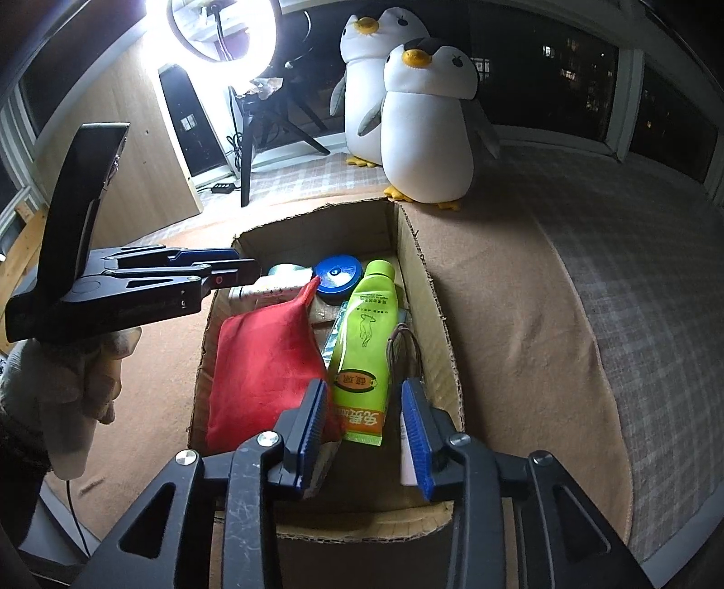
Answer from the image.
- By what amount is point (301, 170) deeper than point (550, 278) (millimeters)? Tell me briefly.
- 217 millimetres, approximately.
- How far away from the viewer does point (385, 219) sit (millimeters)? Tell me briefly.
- 263 millimetres from the camera.
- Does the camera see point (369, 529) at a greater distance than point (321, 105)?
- no
